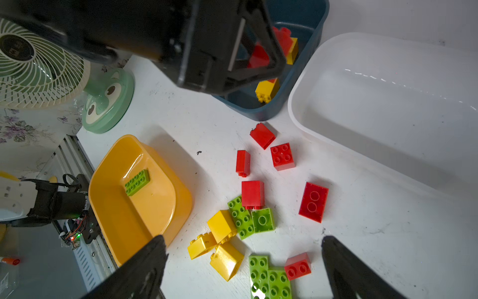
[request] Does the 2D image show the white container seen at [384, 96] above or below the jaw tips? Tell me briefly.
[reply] The white container seen at [384, 96] appears above the jaw tips in the 2D image.
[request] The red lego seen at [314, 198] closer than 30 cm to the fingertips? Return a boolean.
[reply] true
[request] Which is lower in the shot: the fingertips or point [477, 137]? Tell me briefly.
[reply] The fingertips are lower in the shot.
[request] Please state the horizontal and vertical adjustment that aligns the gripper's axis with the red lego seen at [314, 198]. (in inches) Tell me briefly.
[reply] Go 4.4 in right and 3.5 in down.
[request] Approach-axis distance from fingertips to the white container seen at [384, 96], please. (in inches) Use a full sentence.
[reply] Along the tool axis, the white container seen at [384, 96] sits beyond the tool tip by 8.6 in.
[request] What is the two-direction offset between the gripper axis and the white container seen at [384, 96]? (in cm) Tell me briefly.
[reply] Move the gripper 23.3 cm right and 3.8 cm up.
